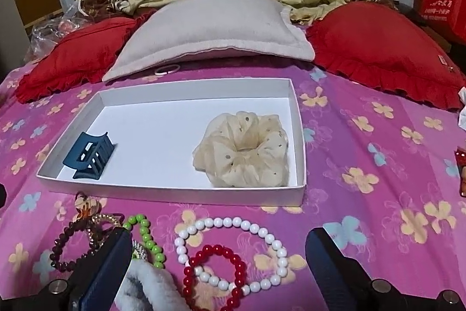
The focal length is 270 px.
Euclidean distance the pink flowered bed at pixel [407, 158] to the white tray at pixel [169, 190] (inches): 11
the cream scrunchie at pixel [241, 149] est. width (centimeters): 10
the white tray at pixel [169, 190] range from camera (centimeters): 26
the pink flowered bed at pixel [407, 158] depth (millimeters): 275
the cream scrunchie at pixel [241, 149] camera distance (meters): 0.29
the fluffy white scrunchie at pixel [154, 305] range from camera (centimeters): 16
